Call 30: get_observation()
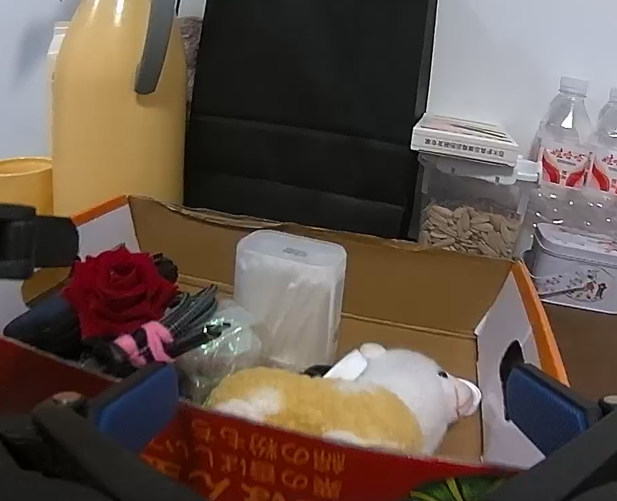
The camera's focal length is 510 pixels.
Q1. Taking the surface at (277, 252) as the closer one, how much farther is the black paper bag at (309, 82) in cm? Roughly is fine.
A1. about 21 centimeters

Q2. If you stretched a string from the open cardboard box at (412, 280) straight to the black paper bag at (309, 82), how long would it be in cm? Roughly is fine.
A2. about 24 centimeters

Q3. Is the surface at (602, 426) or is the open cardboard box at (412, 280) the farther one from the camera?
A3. the open cardboard box at (412, 280)

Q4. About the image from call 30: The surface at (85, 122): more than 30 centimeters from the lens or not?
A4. yes

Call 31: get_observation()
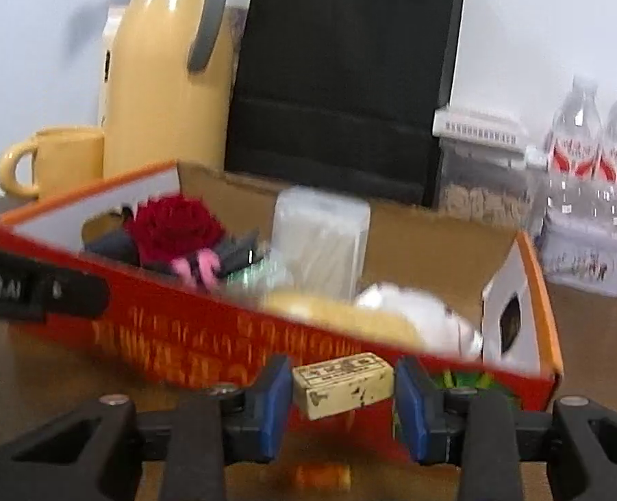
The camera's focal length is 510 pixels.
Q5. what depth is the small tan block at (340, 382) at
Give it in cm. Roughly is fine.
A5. about 14 centimeters

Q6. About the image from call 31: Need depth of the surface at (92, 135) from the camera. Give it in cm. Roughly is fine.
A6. about 57 centimeters

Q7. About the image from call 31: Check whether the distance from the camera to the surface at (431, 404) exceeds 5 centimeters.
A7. yes

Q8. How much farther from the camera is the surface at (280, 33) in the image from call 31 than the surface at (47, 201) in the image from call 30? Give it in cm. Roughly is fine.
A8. 9 centimeters

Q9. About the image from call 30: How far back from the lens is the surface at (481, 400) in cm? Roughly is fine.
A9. about 30 centimeters

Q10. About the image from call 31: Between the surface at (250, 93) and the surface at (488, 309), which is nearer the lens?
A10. the surface at (488, 309)

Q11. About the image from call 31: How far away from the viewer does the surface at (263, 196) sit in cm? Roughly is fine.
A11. about 46 centimeters

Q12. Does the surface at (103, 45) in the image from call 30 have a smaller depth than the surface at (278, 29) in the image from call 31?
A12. yes

